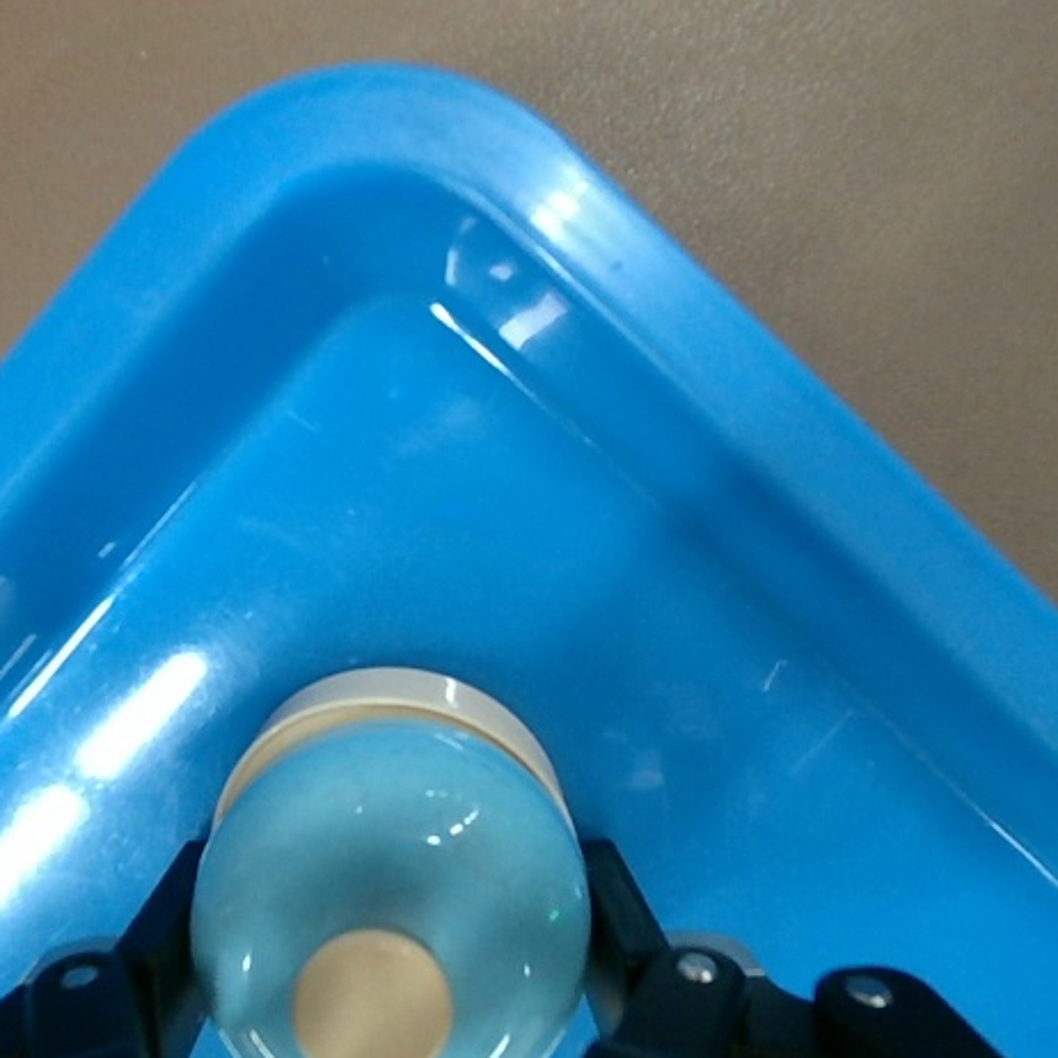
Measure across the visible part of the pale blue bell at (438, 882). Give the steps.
Actual size ≈ 5.4 cm
Edge pixels: (198, 882), (587, 882)
Size in pixels = 587 - 198 = 389 px
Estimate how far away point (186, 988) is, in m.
0.128
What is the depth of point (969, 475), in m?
0.144
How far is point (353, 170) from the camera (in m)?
0.112
